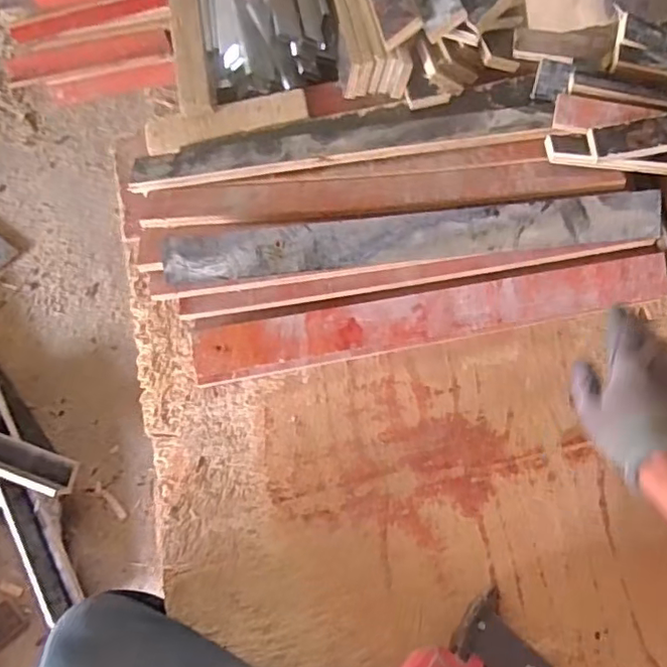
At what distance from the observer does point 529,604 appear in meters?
0.55

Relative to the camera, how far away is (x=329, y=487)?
0.61 m

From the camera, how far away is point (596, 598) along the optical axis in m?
0.54

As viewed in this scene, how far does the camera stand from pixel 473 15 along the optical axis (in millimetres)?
625

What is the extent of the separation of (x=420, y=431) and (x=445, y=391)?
0.05 metres

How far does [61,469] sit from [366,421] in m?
0.85

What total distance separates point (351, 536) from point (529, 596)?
190 millimetres

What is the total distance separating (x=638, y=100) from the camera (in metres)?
0.58

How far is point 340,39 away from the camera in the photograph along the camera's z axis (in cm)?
71.8

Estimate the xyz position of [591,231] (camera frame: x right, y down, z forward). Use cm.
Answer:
(27.3, -10.8, 57.7)

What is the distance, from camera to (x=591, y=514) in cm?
56.1

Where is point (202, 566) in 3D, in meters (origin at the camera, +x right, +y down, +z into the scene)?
(-0.131, 0.240, 0.608)

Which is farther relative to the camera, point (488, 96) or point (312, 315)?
point (488, 96)

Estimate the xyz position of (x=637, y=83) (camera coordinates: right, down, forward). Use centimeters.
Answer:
(33.6, -27.6, 60.2)

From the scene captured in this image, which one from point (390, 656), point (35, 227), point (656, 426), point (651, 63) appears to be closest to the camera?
point (656, 426)

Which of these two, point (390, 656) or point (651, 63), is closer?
point (390, 656)

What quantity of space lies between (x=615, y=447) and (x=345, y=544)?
0.29 m

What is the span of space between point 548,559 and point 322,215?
430 mm

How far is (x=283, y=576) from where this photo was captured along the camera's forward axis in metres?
0.59

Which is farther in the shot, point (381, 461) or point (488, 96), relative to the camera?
point (488, 96)

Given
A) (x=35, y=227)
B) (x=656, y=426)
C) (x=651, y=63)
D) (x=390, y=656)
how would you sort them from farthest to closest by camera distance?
(x=35, y=227), (x=651, y=63), (x=390, y=656), (x=656, y=426)

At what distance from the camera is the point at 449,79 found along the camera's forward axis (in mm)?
663

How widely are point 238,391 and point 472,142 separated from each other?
379mm
